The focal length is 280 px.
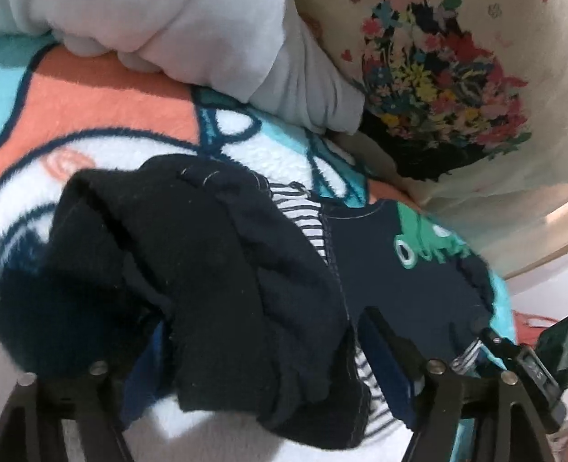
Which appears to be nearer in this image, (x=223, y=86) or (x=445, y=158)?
(x=223, y=86)

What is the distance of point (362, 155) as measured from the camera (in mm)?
259

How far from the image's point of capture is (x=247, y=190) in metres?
0.126

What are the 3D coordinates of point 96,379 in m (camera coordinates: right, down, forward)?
(-0.054, 0.043, 0.059)

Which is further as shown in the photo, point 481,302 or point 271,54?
point 481,302

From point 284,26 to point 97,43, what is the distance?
12.8 centimetres

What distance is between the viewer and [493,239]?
434mm

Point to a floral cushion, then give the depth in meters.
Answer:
[452, 56], 0.127 meters

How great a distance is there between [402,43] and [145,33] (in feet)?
0.512

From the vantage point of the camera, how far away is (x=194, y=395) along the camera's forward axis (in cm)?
9.1

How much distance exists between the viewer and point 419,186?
0.267 meters

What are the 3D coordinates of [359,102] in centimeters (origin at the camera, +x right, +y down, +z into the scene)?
(6.0, -10.0, 19.5)

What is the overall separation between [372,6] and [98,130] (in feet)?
0.598

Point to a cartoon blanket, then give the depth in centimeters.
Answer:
(98, 111), 12.9 centimeters

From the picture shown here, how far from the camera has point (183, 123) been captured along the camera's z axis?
0.162m

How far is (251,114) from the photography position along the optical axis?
201 mm

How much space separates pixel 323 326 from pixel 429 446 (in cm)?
7.3

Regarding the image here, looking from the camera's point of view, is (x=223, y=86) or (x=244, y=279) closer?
(x=244, y=279)

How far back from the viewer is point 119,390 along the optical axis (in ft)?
0.191
